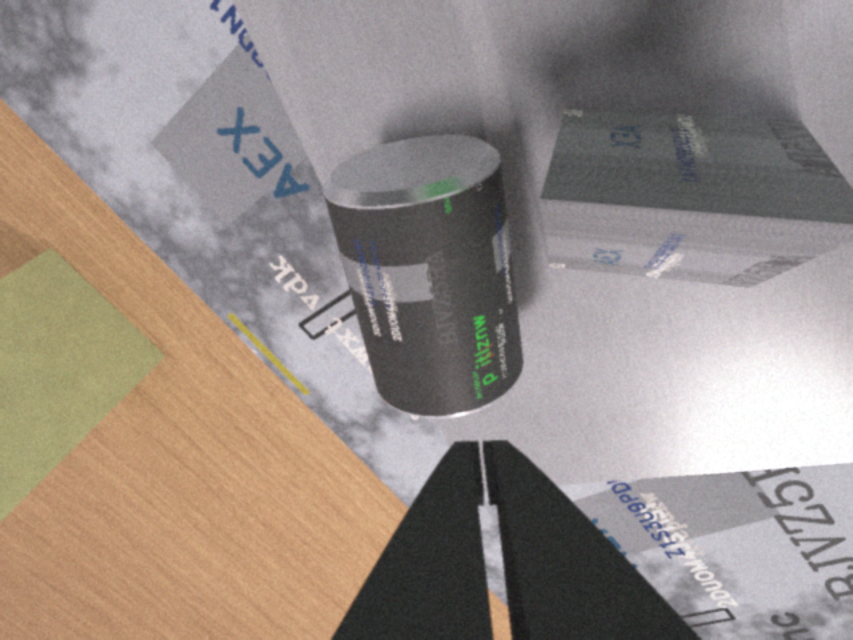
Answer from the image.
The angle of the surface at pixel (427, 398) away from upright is 89°.
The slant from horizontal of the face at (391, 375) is 25°.
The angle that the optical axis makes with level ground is 53°.
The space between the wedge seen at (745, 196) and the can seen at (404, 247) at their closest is 1.5 cm.
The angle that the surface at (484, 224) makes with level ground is 61°.
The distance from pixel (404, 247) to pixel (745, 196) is 11.5 cm.
